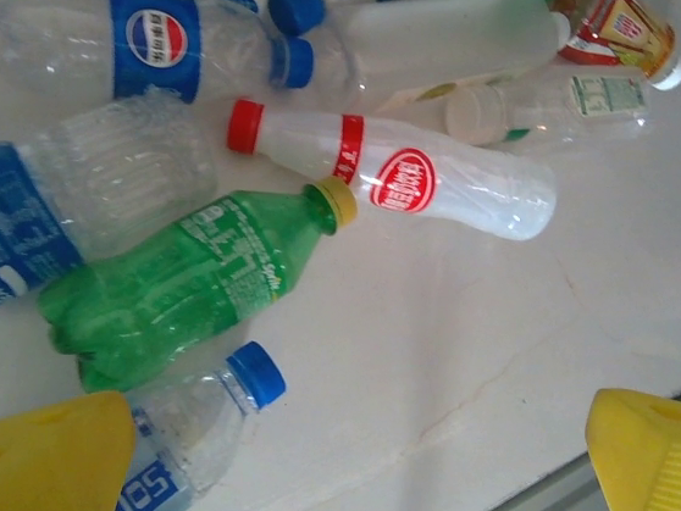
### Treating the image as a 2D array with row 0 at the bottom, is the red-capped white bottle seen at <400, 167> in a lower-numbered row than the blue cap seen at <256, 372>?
no

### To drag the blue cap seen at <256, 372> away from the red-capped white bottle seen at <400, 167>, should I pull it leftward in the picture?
yes

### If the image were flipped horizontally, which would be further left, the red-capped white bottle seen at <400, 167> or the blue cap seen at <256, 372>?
the red-capped white bottle

